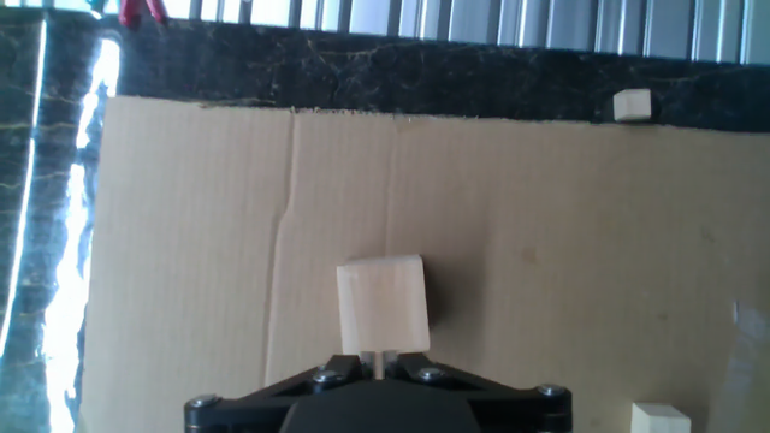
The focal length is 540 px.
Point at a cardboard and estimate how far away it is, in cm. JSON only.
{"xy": [584, 227], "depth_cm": 42.1}
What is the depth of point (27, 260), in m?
0.429
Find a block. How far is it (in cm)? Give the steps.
Pixel: (380, 283)
Edges: (339, 309), (425, 302)
Size in the image = √((425 - 339)² + (309 - 302)²) = 86 px
Physical size ≈ 5.7 cm
Depth = focal length · physical size / size in the image = 540 · 5.7 / 86 = 35.8 cm
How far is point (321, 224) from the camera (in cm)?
42.3
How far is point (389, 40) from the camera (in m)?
0.434
